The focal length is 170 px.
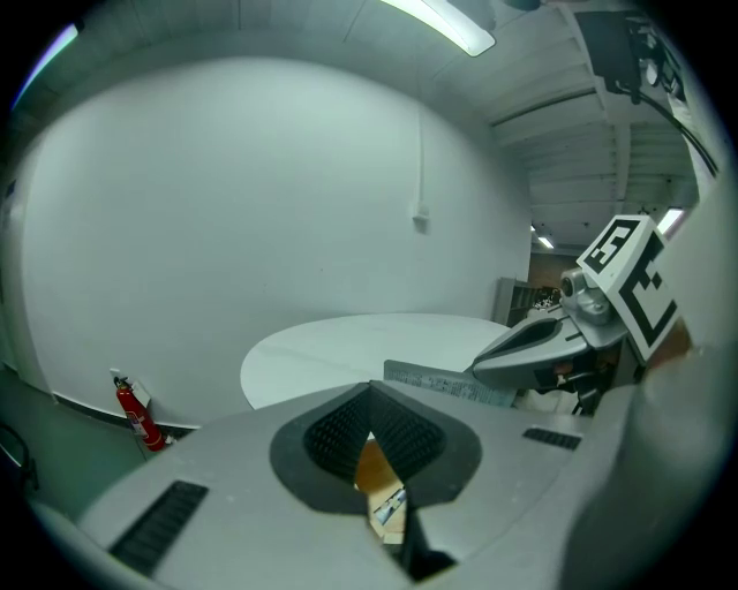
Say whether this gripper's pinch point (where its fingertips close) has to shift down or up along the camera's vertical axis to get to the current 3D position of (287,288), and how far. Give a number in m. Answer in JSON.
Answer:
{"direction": "up", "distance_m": 0.084}

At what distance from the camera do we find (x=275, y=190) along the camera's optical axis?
24.68 inches

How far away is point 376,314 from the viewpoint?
3.068ft

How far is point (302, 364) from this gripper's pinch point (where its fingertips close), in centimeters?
36.1

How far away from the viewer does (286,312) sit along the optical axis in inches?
29.08

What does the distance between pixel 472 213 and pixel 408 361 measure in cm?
125.6

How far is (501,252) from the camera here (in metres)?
1.403

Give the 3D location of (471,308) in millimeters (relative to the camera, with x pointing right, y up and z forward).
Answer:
(843, -102, 1296)

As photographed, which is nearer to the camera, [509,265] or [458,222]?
[458,222]

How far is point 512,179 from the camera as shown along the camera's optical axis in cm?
139.4

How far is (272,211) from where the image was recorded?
642 mm

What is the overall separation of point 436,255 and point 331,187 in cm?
72.8

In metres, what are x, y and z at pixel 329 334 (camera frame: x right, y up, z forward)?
(-0.137, -0.141, 0.609)

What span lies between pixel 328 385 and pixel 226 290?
0.616 metres

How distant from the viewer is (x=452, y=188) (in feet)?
3.351

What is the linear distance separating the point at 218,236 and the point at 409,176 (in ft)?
3.316

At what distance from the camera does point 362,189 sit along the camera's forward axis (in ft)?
2.568

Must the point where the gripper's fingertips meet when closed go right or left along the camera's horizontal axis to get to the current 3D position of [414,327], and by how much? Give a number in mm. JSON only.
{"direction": "right", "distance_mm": 204}

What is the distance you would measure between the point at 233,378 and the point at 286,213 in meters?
0.810

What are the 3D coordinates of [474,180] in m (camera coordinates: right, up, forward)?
(0.852, 0.922, 1.110)

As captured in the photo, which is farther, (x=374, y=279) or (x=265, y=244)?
(x=374, y=279)

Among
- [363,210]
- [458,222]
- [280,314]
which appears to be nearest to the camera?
[280,314]

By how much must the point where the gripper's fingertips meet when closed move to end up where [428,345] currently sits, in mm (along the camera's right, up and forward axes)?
(207, -122, 475)

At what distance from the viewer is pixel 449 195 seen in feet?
3.341

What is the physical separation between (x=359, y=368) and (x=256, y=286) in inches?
22.06

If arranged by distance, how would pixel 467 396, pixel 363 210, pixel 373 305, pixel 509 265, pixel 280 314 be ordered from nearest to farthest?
pixel 467 396, pixel 280 314, pixel 363 210, pixel 373 305, pixel 509 265

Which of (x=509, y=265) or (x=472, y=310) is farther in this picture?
(x=509, y=265)
